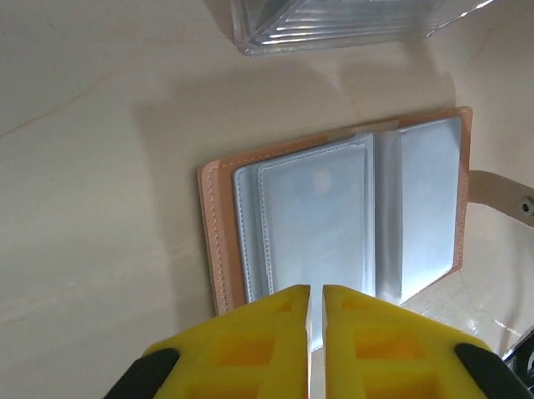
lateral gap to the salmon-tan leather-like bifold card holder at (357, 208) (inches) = 0.8 to the right
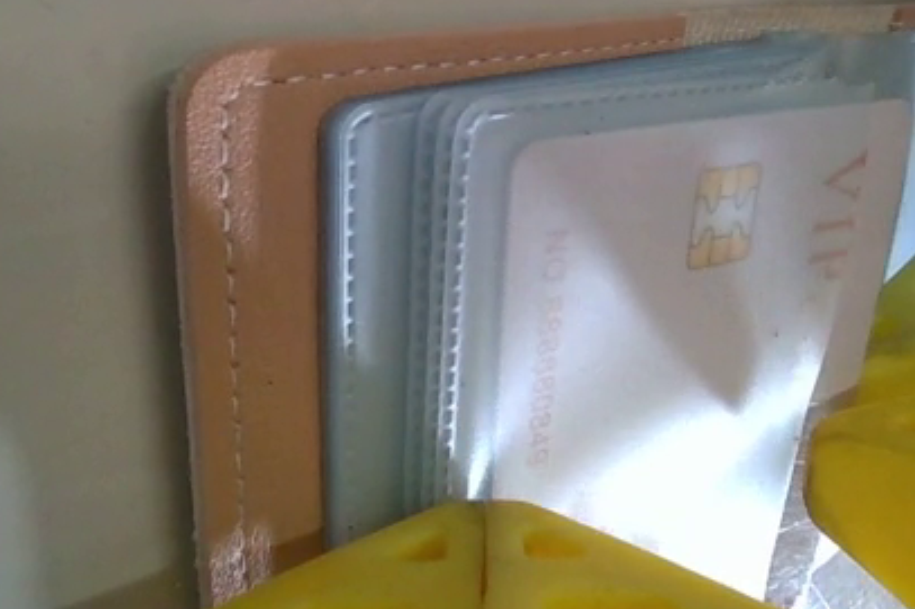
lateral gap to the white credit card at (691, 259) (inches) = 0.9 to the right
